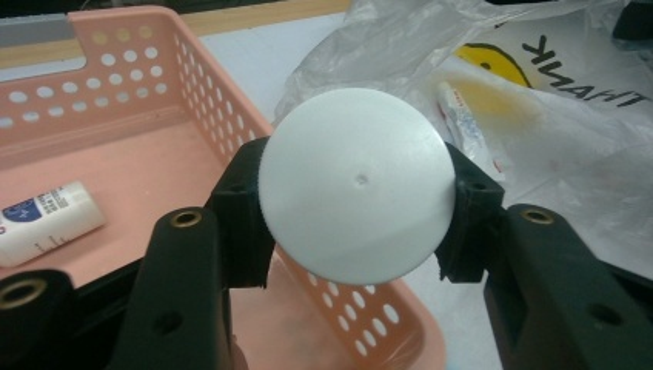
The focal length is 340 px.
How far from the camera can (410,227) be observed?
0.069 meters

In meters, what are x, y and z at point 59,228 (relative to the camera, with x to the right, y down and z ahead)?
(-0.151, 0.025, 0.187)

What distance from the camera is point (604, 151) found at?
0.340m

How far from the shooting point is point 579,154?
1.104ft

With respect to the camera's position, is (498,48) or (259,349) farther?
(498,48)

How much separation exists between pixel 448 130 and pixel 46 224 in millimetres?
326

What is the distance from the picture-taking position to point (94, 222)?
0.663 ft

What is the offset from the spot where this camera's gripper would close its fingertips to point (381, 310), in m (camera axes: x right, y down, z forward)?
(0.019, 0.058, 0.036)

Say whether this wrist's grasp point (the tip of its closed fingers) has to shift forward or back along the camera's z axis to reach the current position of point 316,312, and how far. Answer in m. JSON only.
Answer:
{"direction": "forward", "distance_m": 0.092}

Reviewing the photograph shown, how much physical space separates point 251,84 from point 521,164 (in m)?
0.276

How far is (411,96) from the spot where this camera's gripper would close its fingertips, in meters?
0.285

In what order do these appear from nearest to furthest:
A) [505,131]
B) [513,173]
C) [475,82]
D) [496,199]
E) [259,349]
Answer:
[496,199], [259,349], [513,173], [505,131], [475,82]

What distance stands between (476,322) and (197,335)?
0.217 meters

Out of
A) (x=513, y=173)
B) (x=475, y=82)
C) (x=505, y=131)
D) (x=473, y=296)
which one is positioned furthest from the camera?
(x=475, y=82)

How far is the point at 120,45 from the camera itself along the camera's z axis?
0.793 ft

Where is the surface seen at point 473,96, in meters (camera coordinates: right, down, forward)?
(0.167, -0.102, 0.380)

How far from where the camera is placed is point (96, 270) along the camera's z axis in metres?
0.197

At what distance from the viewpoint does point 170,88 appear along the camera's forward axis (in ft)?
0.921

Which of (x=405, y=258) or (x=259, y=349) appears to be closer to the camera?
(x=405, y=258)

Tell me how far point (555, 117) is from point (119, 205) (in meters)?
0.433

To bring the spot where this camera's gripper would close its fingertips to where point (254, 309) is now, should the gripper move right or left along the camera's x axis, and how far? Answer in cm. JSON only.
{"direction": "left", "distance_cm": 4.7}

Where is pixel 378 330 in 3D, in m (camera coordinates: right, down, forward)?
(0.023, 0.066, 0.152)

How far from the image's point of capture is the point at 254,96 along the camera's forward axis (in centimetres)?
32.7

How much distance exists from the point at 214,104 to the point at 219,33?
214mm

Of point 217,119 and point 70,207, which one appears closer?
point 70,207

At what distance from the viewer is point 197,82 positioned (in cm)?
23.9
